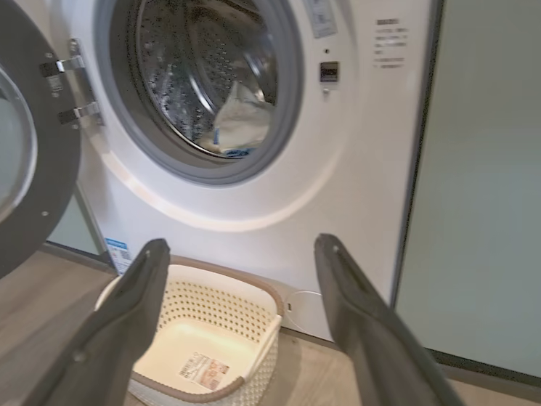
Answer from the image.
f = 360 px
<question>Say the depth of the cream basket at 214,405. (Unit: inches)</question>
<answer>approx. 17.2 inches</answer>
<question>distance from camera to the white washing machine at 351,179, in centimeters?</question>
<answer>approx. 45.3 centimeters</answer>
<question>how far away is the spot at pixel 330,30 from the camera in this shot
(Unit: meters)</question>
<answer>approx. 0.385 meters</answer>
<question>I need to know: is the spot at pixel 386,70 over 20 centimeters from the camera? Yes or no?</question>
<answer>yes</answer>
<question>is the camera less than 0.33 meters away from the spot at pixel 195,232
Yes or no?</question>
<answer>no</answer>
